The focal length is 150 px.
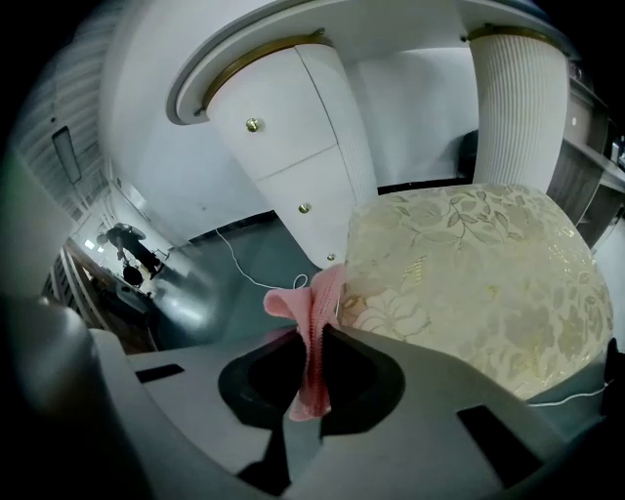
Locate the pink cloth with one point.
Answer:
[311,302]

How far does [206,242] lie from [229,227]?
0.543 meters

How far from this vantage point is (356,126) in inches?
11.99

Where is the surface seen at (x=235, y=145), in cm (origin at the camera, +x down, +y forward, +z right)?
(-24.7, 27.7, -18.4)

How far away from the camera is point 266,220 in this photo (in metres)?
1.274

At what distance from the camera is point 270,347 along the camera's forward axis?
0.223 feet

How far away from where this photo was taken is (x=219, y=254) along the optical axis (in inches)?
51.40

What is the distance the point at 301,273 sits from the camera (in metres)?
0.763

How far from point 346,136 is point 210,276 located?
4.645 feet

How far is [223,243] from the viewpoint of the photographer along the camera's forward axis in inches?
55.29

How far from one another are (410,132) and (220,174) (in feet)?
4.189

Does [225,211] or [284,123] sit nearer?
[284,123]

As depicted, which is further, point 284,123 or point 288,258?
point 288,258

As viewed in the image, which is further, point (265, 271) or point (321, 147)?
point (265, 271)

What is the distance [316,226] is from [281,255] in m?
0.532

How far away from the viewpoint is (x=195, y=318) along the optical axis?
3.036 feet

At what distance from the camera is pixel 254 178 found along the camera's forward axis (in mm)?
361

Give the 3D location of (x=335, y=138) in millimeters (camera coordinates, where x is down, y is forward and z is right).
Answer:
(-254, 281, 47)

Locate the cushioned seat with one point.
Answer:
[469, 265]
